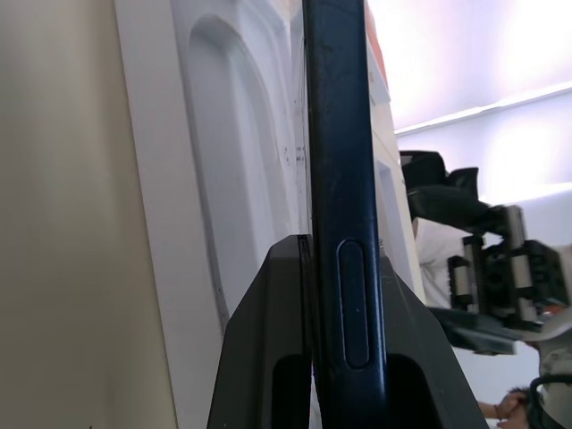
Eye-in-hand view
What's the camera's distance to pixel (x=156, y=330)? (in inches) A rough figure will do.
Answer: 4in
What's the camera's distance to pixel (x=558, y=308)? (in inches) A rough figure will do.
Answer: 7in
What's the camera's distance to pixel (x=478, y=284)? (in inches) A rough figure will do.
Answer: 8in
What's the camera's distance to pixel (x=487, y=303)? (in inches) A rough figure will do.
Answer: 8in
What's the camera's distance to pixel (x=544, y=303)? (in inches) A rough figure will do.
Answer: 7in
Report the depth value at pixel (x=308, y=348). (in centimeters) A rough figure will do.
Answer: 6cm
